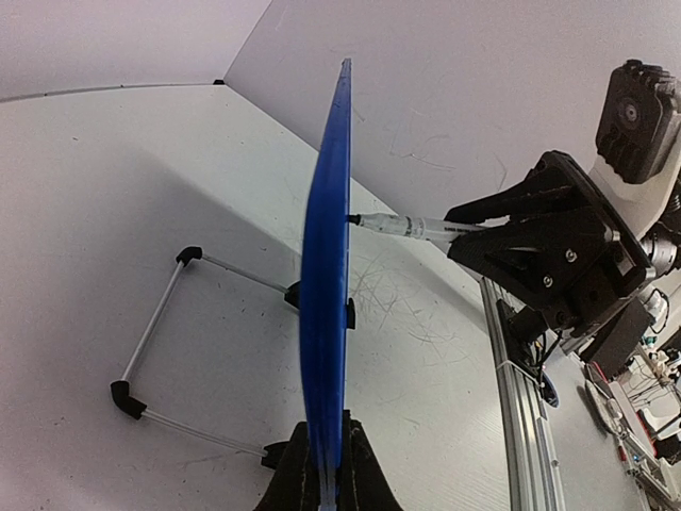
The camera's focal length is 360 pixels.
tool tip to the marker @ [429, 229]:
98 millimeters.
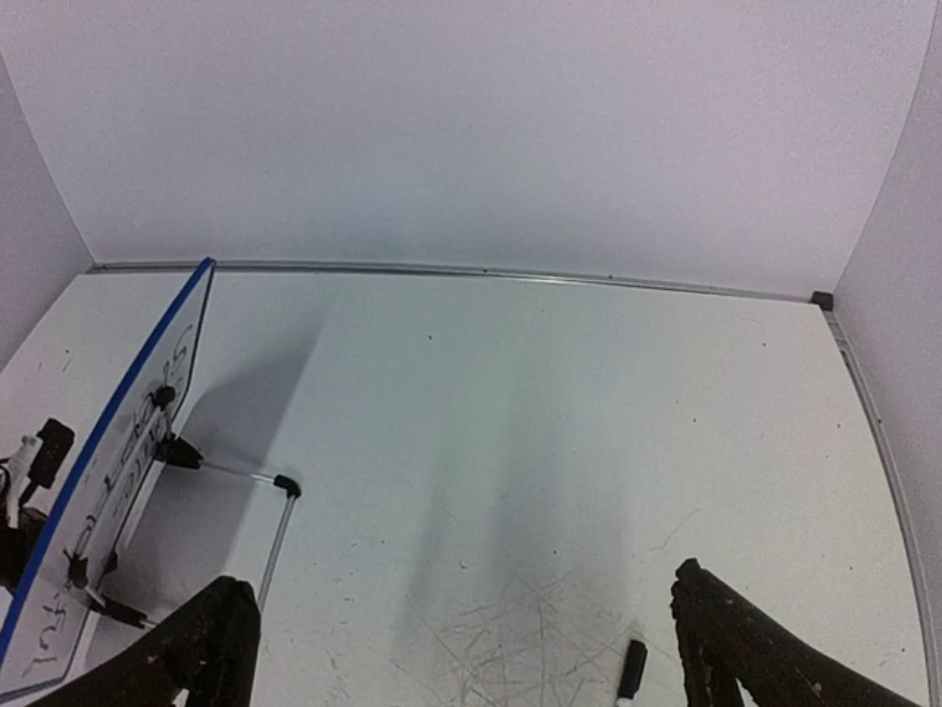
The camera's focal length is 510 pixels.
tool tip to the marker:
279 millimeters.
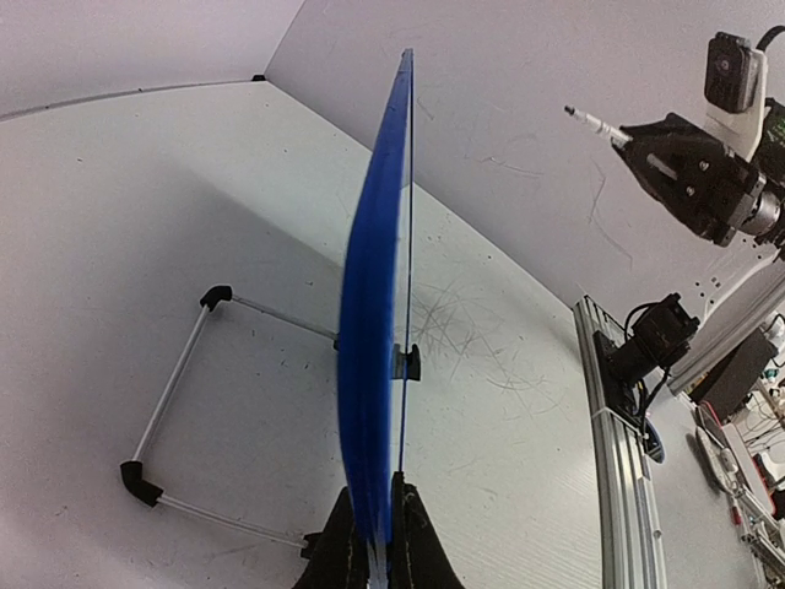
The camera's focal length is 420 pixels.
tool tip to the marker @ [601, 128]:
232 millimeters.
